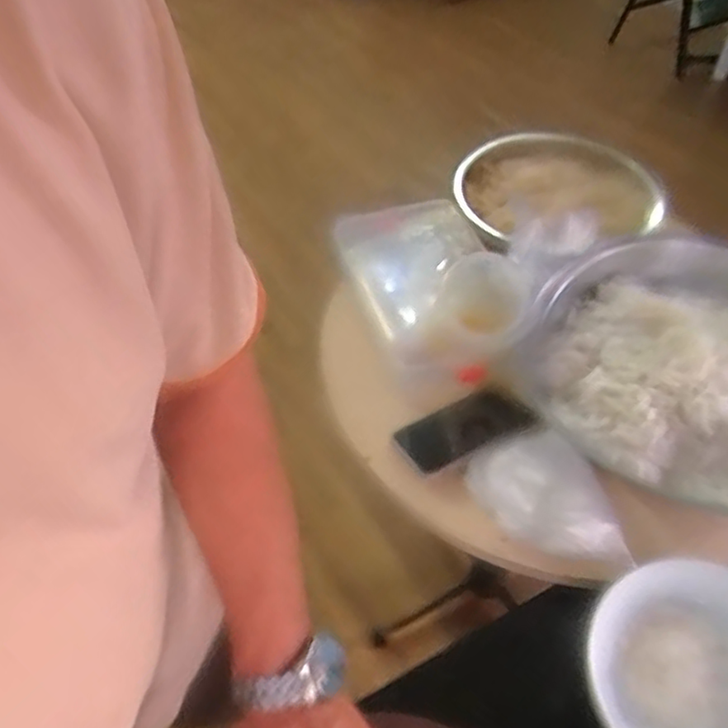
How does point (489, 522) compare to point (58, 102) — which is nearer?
point (58, 102)

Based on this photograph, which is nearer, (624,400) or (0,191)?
(0,191)

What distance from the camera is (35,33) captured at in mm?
188

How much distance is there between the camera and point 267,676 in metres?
0.415

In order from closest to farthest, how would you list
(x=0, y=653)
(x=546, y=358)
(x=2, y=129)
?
(x=2, y=129), (x=0, y=653), (x=546, y=358)

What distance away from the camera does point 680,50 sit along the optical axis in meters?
2.010

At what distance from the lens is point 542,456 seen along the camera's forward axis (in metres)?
0.569

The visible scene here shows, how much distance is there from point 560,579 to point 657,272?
0.385 metres

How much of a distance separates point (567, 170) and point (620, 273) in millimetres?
191

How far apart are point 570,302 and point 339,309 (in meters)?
0.278

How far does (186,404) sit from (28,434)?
15.7cm

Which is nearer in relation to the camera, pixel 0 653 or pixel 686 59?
pixel 0 653

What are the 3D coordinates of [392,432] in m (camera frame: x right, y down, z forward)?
(0.030, 0.072, 0.673)

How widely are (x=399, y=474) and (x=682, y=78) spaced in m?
1.946

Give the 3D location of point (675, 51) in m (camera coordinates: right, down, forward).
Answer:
(0.963, -0.966, 2.000)

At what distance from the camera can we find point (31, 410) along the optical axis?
22.4 centimetres

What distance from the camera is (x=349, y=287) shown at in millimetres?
732

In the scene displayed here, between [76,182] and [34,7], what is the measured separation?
0.050 metres

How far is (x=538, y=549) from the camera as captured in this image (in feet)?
1.952

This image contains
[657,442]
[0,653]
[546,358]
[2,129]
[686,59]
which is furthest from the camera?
[686,59]

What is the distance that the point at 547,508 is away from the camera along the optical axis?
581 millimetres

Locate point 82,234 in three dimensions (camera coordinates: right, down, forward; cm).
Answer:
(-9.4, -4.3, 21.6)

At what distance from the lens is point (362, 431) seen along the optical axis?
70.2 cm
